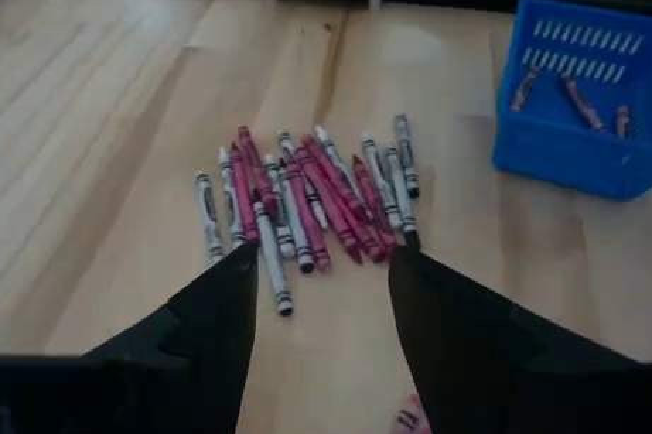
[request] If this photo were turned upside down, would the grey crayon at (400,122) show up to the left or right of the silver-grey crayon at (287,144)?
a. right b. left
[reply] b
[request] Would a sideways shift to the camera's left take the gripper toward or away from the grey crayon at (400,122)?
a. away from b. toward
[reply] a
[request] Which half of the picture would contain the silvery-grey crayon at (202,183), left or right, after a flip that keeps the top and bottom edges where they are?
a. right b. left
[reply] a
